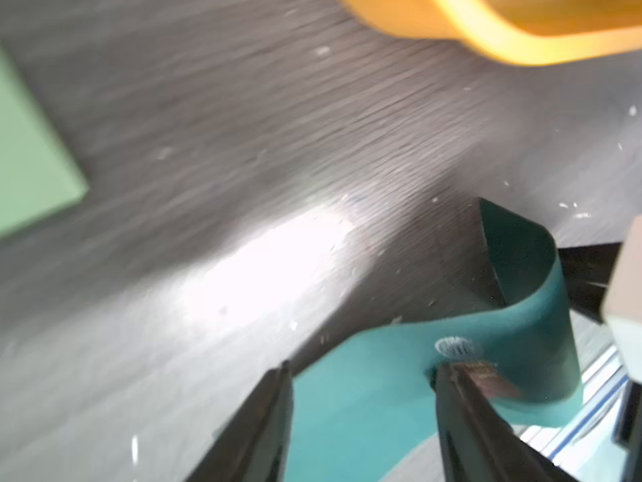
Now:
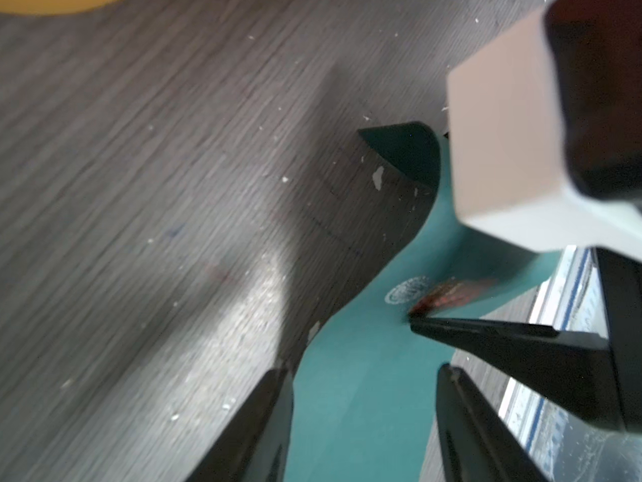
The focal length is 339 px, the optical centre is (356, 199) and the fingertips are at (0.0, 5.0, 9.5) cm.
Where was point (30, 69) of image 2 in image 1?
[346, 53]
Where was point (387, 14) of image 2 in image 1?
[558, 111]
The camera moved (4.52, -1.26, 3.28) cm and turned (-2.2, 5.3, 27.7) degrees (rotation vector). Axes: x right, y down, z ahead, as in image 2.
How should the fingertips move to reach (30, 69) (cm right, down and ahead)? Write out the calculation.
In image 1: (346, 53)
Lens distortion: small
Without the rotation = (346, 53) rotated by (2.2, -5.3, -27.7) degrees = (243, 65)
Disparity in x = 243 - 30 = 213 px
Pixels from centre = 243 - 356 = -113 px
Depth = (focal length * move right - pixels from centre * move ahead) / disparity = (339 * 4.52 - (-113) * 3.28) / 213 = (1532.28 - (-370.64)) / 213 = 1902.92 / 213 = 8.9 cm
Right of the camera ≈ -8.6 cm
Down from the camera ≈ -3.2 cm
Offset = (right, down, depth) - fingertips = (-8.6, -3.2, 8.9) - (0.0, 5.0, 9.5) = (-8.6, -8.2, -0.6) cm
Between the fingers? no
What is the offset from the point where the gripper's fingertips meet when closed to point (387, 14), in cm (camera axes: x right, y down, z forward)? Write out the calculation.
In image 1: (558, 111)
Lens distortion: small
Without the rotation = (558, 111) rotated by (2.2, -5.3, -27.7) degrees = (457, 27)
Disparity in x = 457 - 387 = 70 px
Pixels from centre = 457 - 356 = 101 px
Depth = (focal length * move right - pixels from centre * move ahead) / disparity = (339 * 4.52 - 101 * 3.28) / 70 = (1532.28 - 331.28) / 70 = 1201 / 70 = 17.2 cm
Right of the camera ≈ 1.6 cm
Down from the camera ≈ -8.8 cm
Offset = (right, down, depth) - fingertips = (1.6, -8.8, 17.2) - (0.0, 5.0, 9.5) = (1.6, -13.8, 7.7) cm
Between the fingers? no
